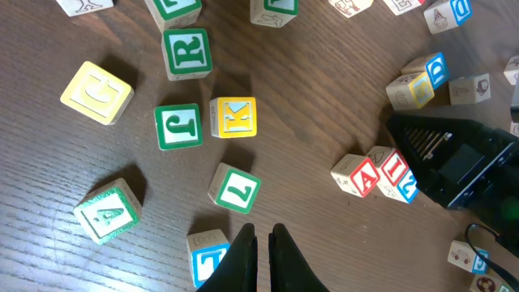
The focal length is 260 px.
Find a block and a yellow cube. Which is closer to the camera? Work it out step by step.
Block: at (98, 94), depth ≈ 16.4 cm
Yellow cube: at (233, 109), depth ≈ 19.7 cm
Comparison: 16.4 < 19.7
Answer: block
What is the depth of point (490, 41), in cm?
35.3
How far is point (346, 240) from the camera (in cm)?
28.8
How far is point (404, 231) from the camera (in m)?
0.321
